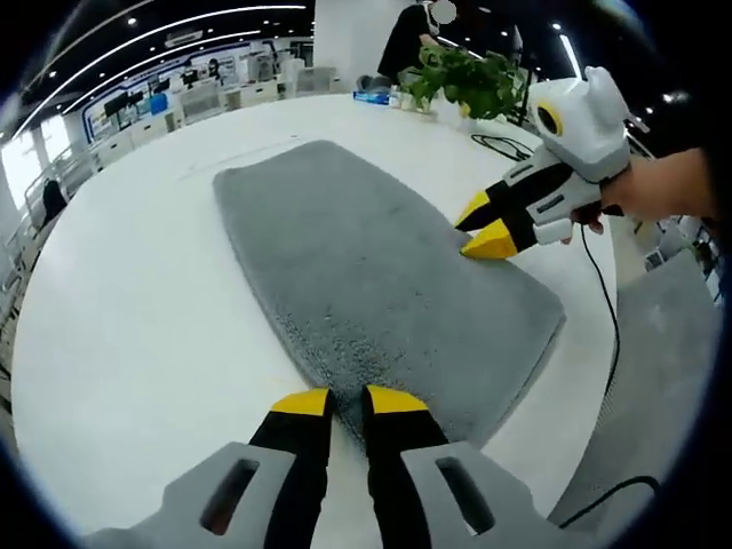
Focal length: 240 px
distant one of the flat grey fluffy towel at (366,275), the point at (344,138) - The point at (344,138).
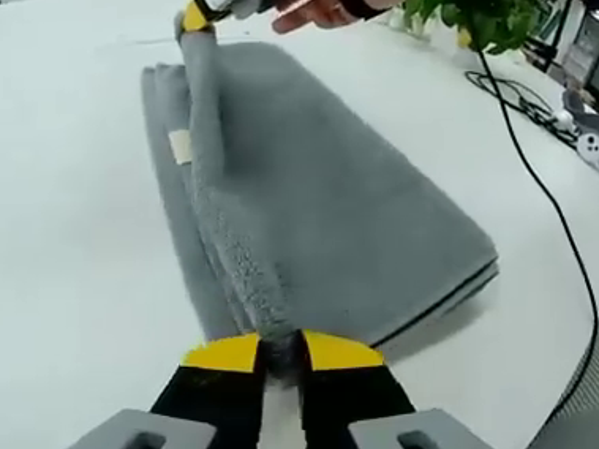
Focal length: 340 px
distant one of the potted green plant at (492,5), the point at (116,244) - The potted green plant at (492,5).
